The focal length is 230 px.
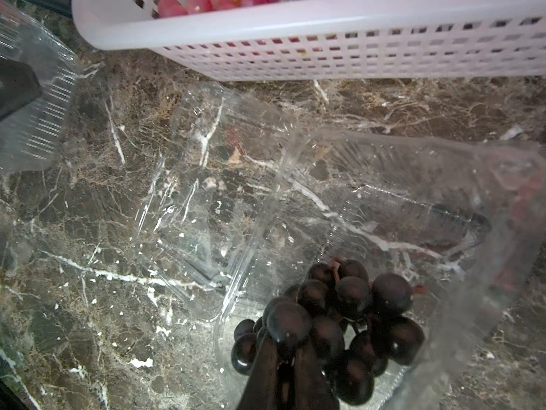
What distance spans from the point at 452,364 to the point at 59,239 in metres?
0.440

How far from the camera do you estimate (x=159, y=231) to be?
0.837 feet

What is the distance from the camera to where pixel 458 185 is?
16.3 cm

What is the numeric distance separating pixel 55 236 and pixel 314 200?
345 millimetres

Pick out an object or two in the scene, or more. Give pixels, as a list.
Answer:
- open clear container (419, 199)

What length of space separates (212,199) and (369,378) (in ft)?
0.624

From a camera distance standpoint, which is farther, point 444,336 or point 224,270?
point 224,270

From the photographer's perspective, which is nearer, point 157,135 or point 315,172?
point 315,172

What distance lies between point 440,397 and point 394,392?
0.030m

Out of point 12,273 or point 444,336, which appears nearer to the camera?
point 444,336

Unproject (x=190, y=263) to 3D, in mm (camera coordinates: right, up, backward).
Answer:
(-83, -56, -237)

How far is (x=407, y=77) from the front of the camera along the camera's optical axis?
17.6 centimetres

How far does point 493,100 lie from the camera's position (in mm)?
159

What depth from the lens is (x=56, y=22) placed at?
0.353 meters

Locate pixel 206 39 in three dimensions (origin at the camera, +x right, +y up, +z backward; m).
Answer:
(-0.037, 0.086, -0.133)

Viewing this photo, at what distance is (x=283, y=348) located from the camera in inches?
3.09

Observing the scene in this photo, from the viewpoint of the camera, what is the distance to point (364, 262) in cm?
18.0

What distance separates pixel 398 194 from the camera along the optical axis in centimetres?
17.6
